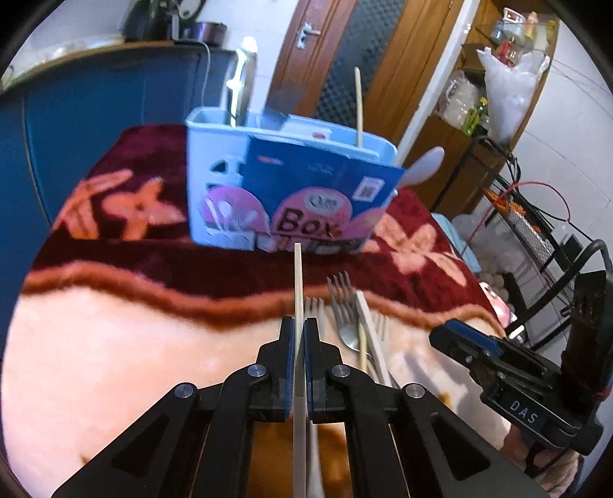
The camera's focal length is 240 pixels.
What's the depth to the surface at (x=336, y=219)? Give it in inches. Digits only. -> 7.6
please estimate depth for the surface at (x=428, y=196)
Give it in inches. Digits only. -> 36.9
Find the depth of the surface at (x=330, y=389). Give it in inches. Digits only. -> 2.8
Let me know the depth of the surface at (x=196, y=246). Give it in inches. Digits only. -> 7.6
camera to the surface at (x=153, y=388) distance pls
Give it in inches. Digits only. -> 4.3
what depth is the surface at (x=234, y=185) at
Give it in inches. Digits only. -> 6.0
How distant is the surface at (x=298, y=277) from the surface at (x=336, y=219)? Give it in inches. Digits only. -> 2.7
In this picture, how far from the camera is the surface at (x=298, y=277)? Give it in inches. Digits only. -> 5.9
